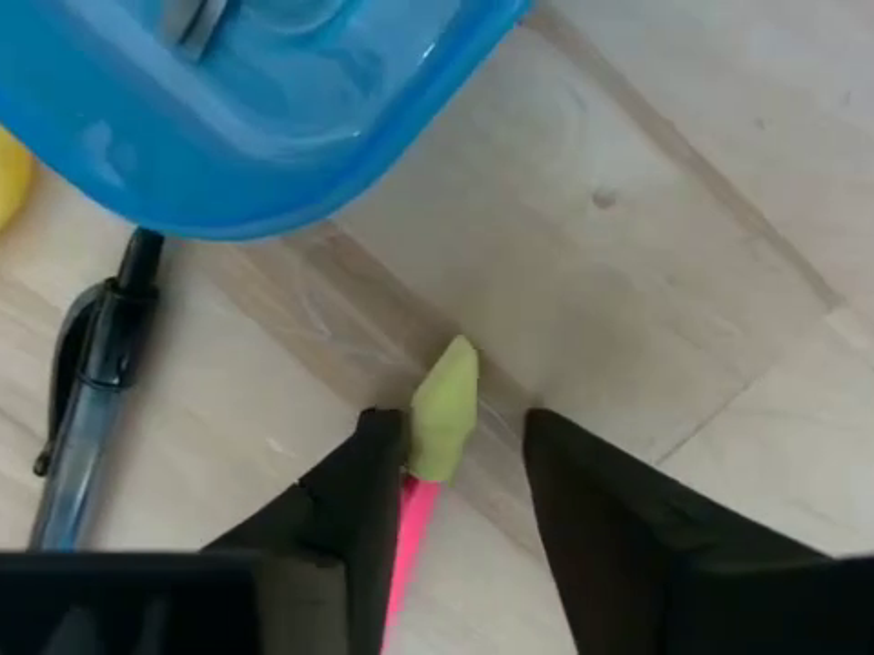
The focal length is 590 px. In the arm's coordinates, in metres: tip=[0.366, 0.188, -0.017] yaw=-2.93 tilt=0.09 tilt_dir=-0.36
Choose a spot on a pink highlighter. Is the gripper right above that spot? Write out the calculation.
Pink highlighter: pixel (437, 437)
Spot straight below the gripper: (464, 429)
Gap right in the picture ≈ -0.004 m
Gap up in the picture ≈ 0.005 m
Picture right, in the arm's axes = (cos(yaw), sin(yaw)) = (cos(-2.93), sin(-2.93)) = (-0.978, -0.210)
Picture up, in the arm's axes = (-sin(yaw), cos(yaw)) = (0.210, -0.978)
Move = gap right × picture right + gap up × picture up = -0.004 × (-0.978, -0.210) + 0.005 × (0.210, -0.978) = (0.005, -0.004) m
Target = tip + move = (0.366, 0.188) + (0.005, -0.004) = (0.371, 0.184) m
Distance to move = √(0.005² + (-0.004)²) = 0.006 m
Lined up (within 0.02 m)? 0.006 < 0.02, so yes
